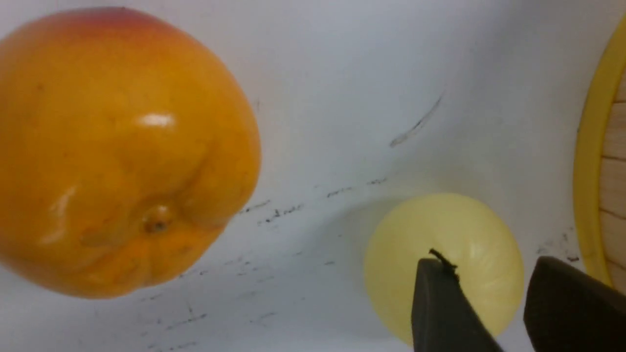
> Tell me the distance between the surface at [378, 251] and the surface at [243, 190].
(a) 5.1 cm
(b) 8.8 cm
a
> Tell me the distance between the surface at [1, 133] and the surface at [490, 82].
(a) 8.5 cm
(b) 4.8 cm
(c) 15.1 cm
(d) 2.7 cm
c
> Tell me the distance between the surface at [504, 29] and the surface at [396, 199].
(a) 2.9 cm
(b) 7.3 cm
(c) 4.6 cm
b
